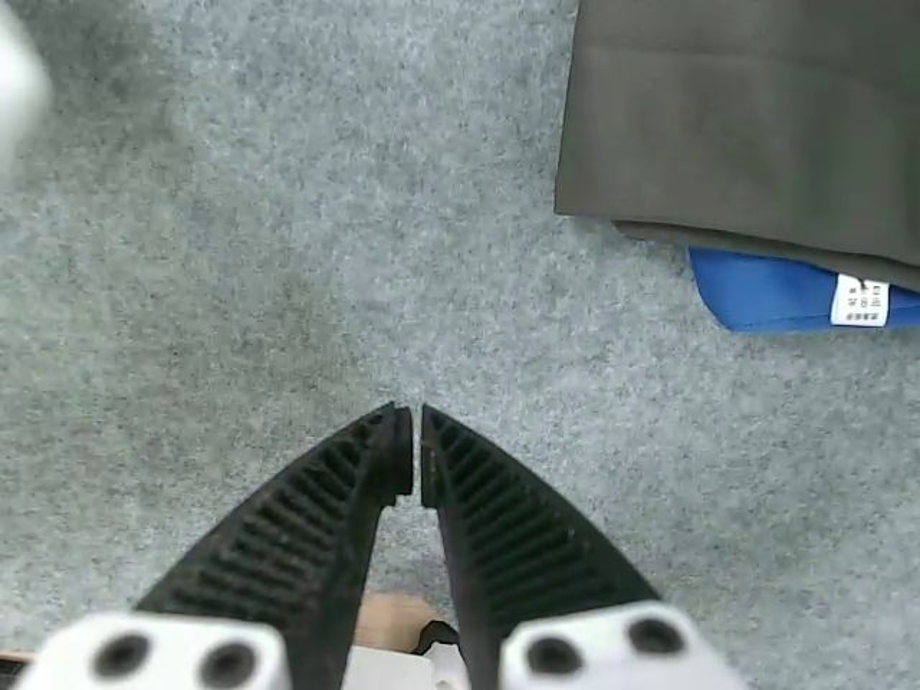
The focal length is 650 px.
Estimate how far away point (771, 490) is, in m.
0.236
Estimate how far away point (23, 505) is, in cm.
24.5
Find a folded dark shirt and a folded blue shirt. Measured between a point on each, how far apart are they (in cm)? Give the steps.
Folded dark shirt: at (748, 115), depth ≈ 15.9 cm
Folded blue shirt: at (776, 288), depth ≈ 17.8 cm
Difference in the image plane ≈ 4.4 cm
Depth difference = 17.8 − 15.9 = 1.9 cm
Distance = √(difference in the image plane² + depth difference²) = √(4.4² + 1.9²) = 4.8 cm
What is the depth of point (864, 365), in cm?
21.9
